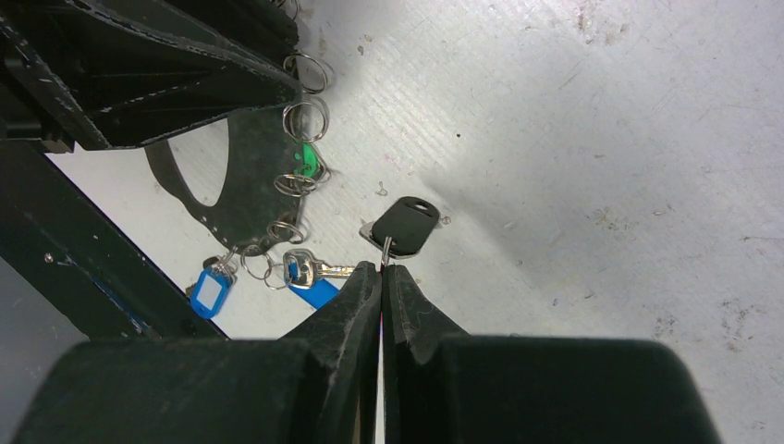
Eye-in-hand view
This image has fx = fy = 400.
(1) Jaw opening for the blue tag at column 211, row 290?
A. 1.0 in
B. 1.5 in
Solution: A
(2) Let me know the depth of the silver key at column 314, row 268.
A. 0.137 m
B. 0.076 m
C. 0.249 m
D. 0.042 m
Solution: C
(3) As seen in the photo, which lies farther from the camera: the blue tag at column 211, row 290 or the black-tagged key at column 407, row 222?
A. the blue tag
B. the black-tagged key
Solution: A
